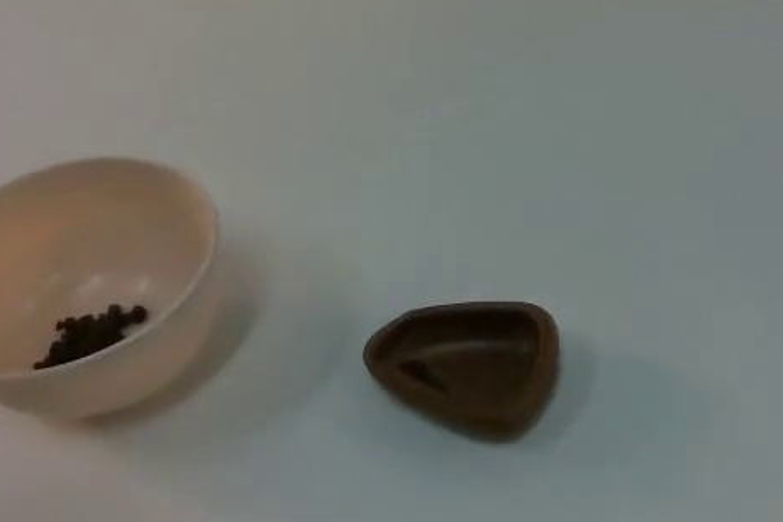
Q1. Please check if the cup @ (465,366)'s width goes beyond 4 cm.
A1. Yes

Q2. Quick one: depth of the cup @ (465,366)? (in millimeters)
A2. 497 mm.

